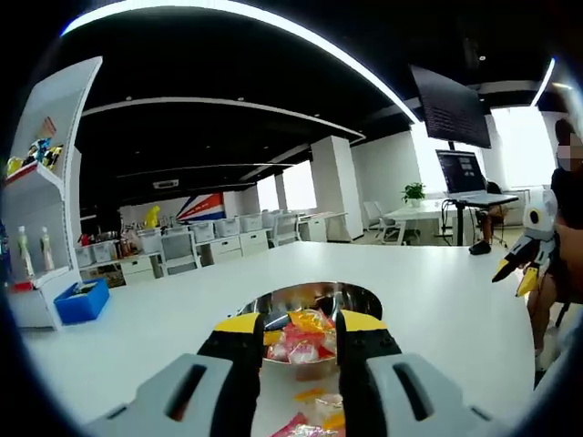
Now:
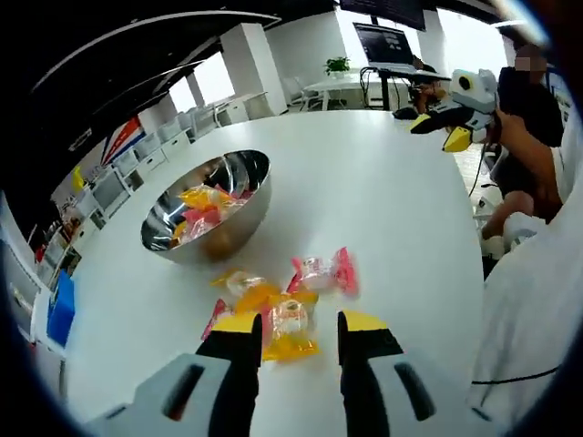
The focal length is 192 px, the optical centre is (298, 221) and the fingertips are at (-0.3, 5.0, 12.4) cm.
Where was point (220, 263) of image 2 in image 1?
[303, 381]
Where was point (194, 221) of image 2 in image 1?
[296, 340]
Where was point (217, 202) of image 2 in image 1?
[324, 329]
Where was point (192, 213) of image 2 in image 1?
[293, 331]
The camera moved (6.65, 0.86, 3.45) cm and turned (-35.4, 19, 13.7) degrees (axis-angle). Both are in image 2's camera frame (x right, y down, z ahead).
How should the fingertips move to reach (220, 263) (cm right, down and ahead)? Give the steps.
In image 1: (303, 381)
Lens distortion: too large to triangulate
Depth ≈ 24.2 cm
Right of the camera ≈ -10.6 cm
Down from the camera ≈ 5.7 cm
From the fingertips = (right, down, depth) - fingertips = (-10.6, 5.7, 24.2) - (-0.3, 5.0, 12.4) = (-10.3, 0.7, 11.8) cm
If I closed now, would that point be between the fingertips? no
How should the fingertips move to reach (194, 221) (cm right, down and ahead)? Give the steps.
In image 1: (296, 340)
Lens distortion: too large to triangulate
Depth ≈ 20.7 cm
Right of the camera ≈ -12.5 cm
Down from the camera ≈ 0.0 cm
From the fingertips = (right, down, depth) - fingertips = (-12.5, 0.0, 20.7) - (-0.3, 5.0, 12.4) = (-12.2, -5.0, 8.3) cm
If I closed now, would that point be between the fingertips? no
